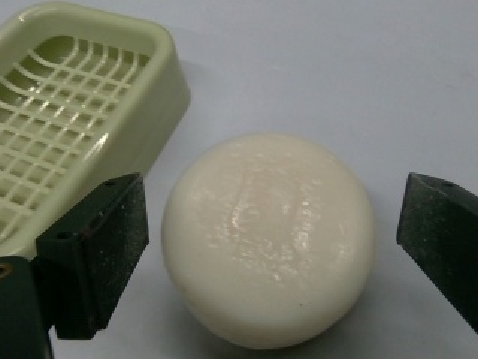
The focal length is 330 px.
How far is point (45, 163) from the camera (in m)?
0.13
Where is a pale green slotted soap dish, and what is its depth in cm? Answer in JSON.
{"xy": [59, 106], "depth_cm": 14.7}
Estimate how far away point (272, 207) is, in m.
0.10
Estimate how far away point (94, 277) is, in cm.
6.7
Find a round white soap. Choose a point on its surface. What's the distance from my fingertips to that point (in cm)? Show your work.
Where the fingertips would meet: pixel (271, 198), depth ≈ 11.2 cm
Round white soap: pixel (269, 220), depth ≈ 9.3 cm
Ahead = object depth - fingertip depth = 9.3 - 11.2 = -1.9 cm
Right of the fingertips ≈ -0.2 cm
Down from the fingertips ≈ 0.5 cm
Distance = sqrt(ahead^2 + right^2 + down^2) = sqrt((-1.9)^2 + (-0.2)^2 + 0.5^2) = 2.0 cm
